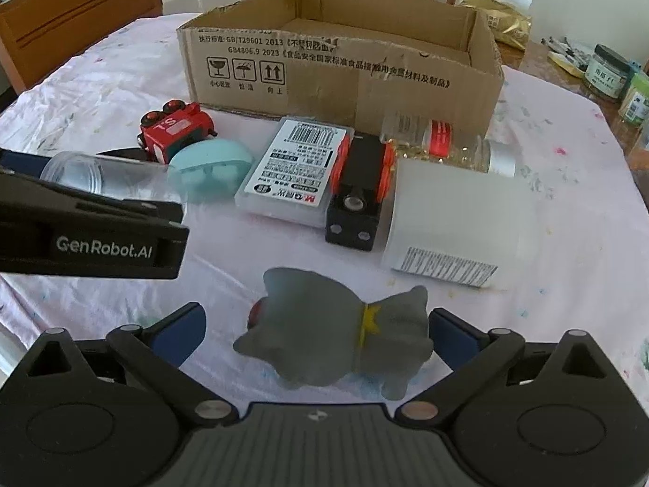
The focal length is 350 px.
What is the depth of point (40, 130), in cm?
26.8
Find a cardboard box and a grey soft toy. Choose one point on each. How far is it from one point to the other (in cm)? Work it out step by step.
Cardboard box: at (340, 54), depth ~ 21.5 cm
Grey soft toy: at (311, 328), depth ~ 12.6 cm
Difference across the image ~ 15.4 cm
Depth difference = 21.5 - 12.6 = 8.9 cm
Distance = sqrt(difference across the image**2 + depth difference**2) = sqrt(15.4**2 + 8.9**2) = 17.8 cm
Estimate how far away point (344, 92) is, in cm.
23.7
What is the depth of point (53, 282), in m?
0.172
